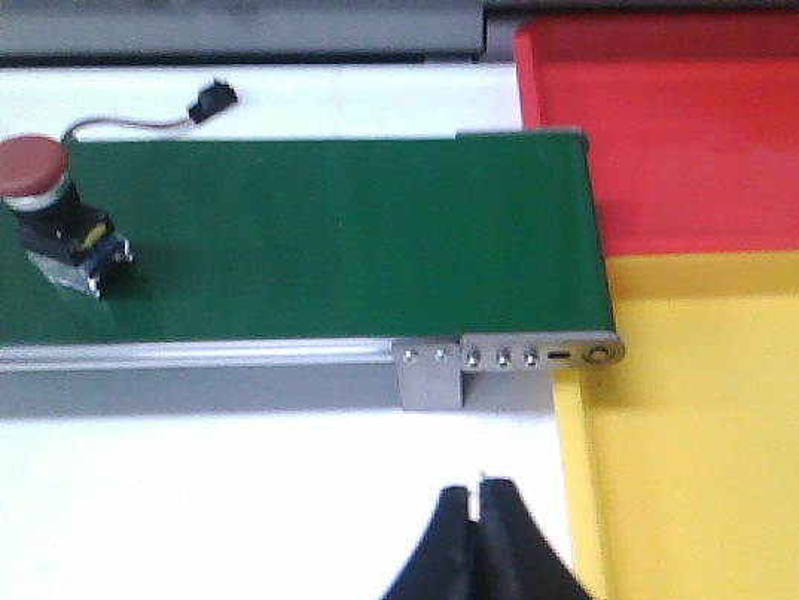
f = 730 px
If you had to nudge the red button at x=34, y=160 into the gripper's reach, which direction, right or left, in the camera frame would you nudge it?
A. left
B. right
B.
Placing a thin print of this photo face up on a lightbox and looking down, which side would the red button at x=34, y=160 appear on: left or right?
A. right
B. left
B.
